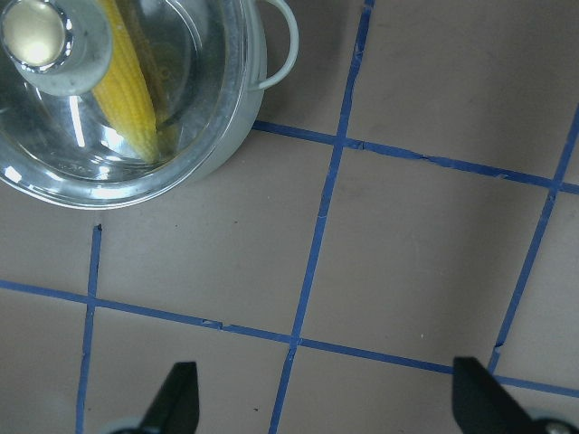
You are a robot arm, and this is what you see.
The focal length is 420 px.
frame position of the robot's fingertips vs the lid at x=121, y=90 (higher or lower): lower
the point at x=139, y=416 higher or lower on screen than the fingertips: lower
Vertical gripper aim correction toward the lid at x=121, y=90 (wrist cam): up
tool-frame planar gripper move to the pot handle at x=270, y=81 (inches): 1.2 to the left; 5.7 up
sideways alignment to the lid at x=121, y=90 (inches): 5.6 to the left
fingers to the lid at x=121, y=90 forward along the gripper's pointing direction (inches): 6.9
